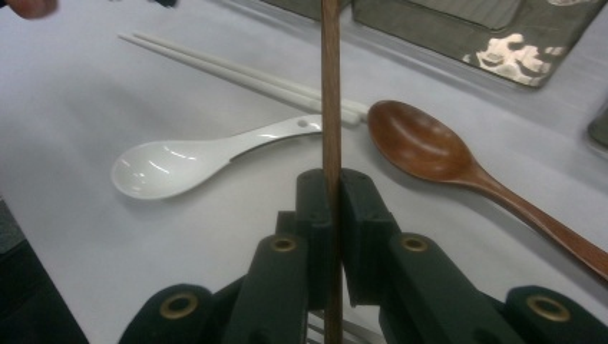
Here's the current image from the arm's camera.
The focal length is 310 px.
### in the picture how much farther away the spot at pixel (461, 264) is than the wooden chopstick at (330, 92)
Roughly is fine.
Depth difference is 6 centimeters.

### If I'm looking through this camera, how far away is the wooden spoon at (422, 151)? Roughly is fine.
Depth: 17 centimeters.

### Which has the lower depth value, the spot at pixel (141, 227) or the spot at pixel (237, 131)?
Going with the spot at pixel (141, 227).

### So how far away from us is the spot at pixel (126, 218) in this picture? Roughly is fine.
That's 19 centimeters.

